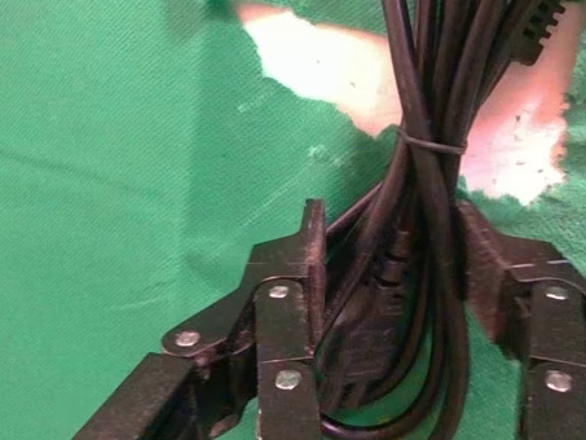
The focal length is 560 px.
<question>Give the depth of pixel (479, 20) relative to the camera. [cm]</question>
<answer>13.0 cm</answer>
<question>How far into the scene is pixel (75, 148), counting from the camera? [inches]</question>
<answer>8.9 in</answer>
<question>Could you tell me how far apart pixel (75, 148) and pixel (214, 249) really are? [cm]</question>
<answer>6.8 cm</answer>
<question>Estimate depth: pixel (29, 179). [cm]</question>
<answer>23.8 cm</answer>
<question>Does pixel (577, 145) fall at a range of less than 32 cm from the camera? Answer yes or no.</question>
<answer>Yes</answer>
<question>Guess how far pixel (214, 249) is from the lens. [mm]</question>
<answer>211 mm</answer>
